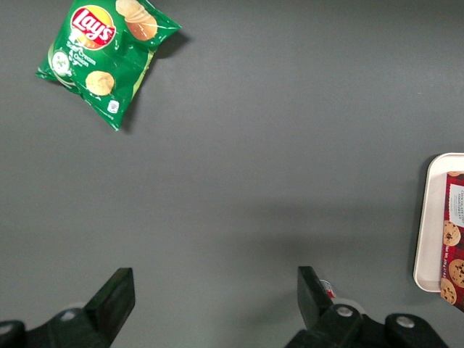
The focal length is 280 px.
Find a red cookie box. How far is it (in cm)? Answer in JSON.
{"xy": [452, 283], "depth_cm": 50.5}
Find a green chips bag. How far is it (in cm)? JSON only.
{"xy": [105, 45], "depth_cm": 41.1}
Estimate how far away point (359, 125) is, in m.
0.497
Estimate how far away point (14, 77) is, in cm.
49.8
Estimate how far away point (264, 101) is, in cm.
49.4
